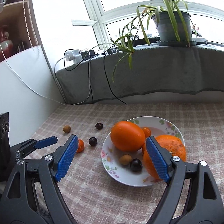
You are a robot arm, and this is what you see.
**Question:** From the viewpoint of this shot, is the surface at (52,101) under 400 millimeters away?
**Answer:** no

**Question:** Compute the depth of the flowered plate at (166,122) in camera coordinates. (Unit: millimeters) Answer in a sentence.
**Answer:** Seen from the camera, the flowered plate at (166,122) lies at a depth of 234 millimeters.

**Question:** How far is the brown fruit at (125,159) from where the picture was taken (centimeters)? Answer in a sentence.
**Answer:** Measured from the camera, the brown fruit at (125,159) is 19.7 centimeters away.

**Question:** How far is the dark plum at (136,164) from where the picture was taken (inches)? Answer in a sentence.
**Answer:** From the viewpoint of this photo, the dark plum at (136,164) is 7.1 inches away.

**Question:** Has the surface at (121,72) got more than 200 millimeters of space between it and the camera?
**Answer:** yes

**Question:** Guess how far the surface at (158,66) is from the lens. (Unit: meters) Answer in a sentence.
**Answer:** Relative to the camera, the surface at (158,66) sits at a depth of 0.292 meters.

